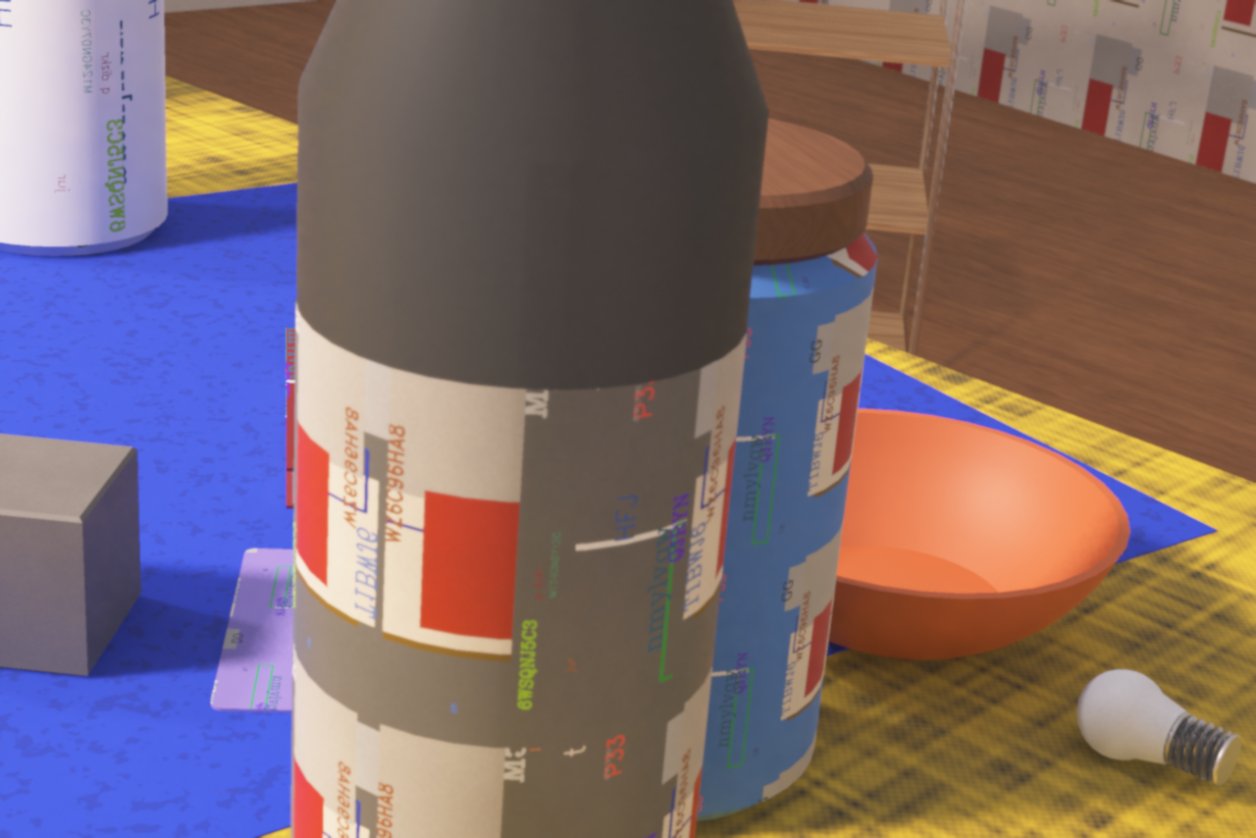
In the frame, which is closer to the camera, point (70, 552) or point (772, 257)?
point (772, 257)

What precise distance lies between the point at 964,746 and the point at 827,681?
4.2 cm

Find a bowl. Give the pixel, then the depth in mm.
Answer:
(964, 538), 591 mm

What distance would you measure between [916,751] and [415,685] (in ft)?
0.678

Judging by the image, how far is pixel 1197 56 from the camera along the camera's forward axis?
142.03 inches

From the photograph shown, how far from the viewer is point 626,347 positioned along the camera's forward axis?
0.306 meters

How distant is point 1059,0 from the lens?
382.0cm

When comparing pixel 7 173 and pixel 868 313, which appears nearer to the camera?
pixel 868 313

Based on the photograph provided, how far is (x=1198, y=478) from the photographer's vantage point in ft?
2.195

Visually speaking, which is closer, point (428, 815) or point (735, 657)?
point (428, 815)

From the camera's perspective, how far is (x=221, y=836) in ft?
1.459

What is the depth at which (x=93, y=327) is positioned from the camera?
2.360 ft

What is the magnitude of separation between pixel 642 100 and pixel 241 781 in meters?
0.233

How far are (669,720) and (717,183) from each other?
96 millimetres

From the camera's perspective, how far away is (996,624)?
1.666 feet

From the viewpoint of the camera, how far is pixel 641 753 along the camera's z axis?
34.0 cm

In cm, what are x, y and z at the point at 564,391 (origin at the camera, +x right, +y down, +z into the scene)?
(-1.0, -0.4, 30.5)

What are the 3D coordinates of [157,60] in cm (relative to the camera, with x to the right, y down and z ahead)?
(-18.4, -14.1, 78.6)
